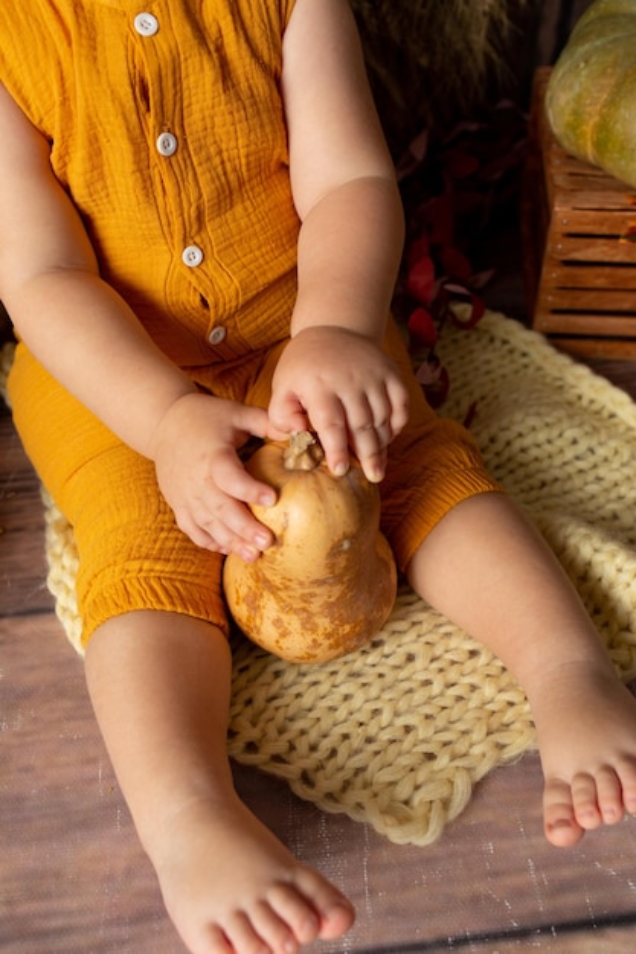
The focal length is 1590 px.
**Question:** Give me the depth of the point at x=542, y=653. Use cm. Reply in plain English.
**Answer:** The depth of the point at x=542, y=653 is 93.6 cm.

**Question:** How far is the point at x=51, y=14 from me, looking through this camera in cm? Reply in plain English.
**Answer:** The point at x=51, y=14 appears at a camera distance of 99.4 cm.

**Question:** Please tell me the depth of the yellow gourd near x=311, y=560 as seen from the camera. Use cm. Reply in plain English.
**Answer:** The range from the camera to the yellow gourd near x=311, y=560 is 91.8 cm.

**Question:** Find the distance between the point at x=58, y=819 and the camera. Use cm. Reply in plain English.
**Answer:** Measured from the camera, the point at x=58, y=819 is 94.1 cm away.

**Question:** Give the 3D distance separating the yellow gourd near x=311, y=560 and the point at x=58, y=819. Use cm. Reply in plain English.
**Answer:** Measured point to point, the yellow gourd near x=311, y=560 and the point at x=58, y=819 are 21.7 cm apart.

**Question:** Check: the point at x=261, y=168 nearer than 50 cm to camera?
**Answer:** nope

